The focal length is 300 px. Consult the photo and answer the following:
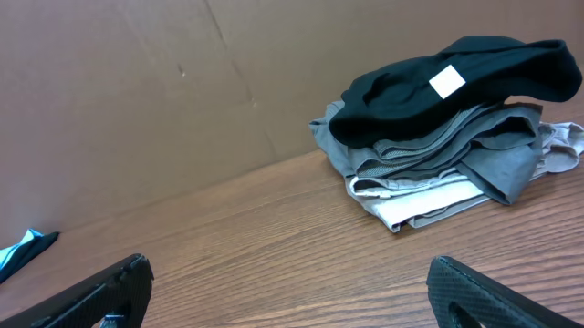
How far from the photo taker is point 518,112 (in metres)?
0.292

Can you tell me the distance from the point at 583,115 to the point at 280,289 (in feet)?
1.548

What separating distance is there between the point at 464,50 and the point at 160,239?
0.558 m

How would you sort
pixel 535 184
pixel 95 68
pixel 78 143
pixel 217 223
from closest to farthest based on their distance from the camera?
pixel 535 184, pixel 217 223, pixel 95 68, pixel 78 143

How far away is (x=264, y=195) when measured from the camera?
0.546 metres

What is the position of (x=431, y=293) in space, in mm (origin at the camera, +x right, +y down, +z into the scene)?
(46, 43, 95)

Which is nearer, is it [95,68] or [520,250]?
[520,250]

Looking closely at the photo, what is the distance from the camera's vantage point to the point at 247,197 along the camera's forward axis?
1.850ft

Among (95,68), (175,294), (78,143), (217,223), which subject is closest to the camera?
(175,294)

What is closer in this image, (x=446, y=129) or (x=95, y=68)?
(x=446, y=129)

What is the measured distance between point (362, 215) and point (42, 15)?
64.1cm

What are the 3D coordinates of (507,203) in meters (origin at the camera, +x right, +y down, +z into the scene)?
(0.232, 0.044, 0.312)

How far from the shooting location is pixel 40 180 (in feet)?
2.255

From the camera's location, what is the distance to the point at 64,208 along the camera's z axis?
2.383 ft

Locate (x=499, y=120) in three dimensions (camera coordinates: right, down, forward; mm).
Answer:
(215, -43, 300)

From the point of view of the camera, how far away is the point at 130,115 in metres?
0.607

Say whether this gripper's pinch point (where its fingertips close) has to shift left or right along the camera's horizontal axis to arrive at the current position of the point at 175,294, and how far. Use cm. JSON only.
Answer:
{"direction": "left", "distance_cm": 15.2}

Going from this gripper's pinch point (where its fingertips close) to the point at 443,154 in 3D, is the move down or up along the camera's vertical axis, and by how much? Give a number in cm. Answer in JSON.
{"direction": "up", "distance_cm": 4.5}

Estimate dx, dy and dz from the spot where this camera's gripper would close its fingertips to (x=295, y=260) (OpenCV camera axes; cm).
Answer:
(0.7, 8.6, 27.3)

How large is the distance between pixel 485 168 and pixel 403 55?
0.320m

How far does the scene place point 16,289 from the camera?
58.0cm

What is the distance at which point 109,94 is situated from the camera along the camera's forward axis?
586 millimetres

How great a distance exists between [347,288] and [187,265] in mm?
254

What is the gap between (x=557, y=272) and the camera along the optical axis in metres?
0.241

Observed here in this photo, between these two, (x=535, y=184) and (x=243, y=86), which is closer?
(x=535, y=184)

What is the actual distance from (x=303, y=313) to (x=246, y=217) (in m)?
0.230

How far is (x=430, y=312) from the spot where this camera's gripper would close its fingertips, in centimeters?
21.8
